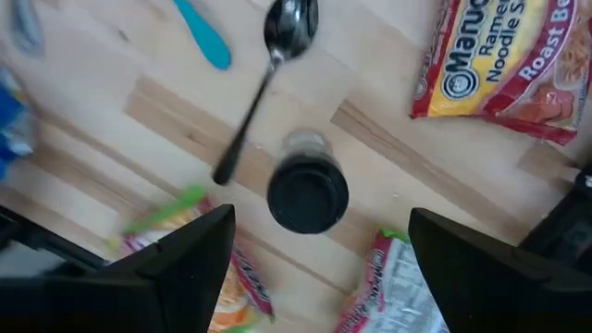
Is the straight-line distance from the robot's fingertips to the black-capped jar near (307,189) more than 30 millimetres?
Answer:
yes
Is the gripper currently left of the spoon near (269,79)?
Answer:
no
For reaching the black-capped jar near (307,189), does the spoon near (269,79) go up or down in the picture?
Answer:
down
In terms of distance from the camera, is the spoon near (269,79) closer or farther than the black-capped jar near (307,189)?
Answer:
farther
